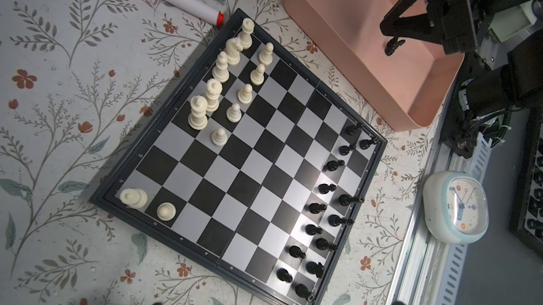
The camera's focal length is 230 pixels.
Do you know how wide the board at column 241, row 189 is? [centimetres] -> 24.8cm
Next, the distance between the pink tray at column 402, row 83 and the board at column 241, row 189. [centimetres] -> 31.5cm
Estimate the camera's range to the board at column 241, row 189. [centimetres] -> 24.3cm
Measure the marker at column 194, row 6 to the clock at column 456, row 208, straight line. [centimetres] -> 43.4cm
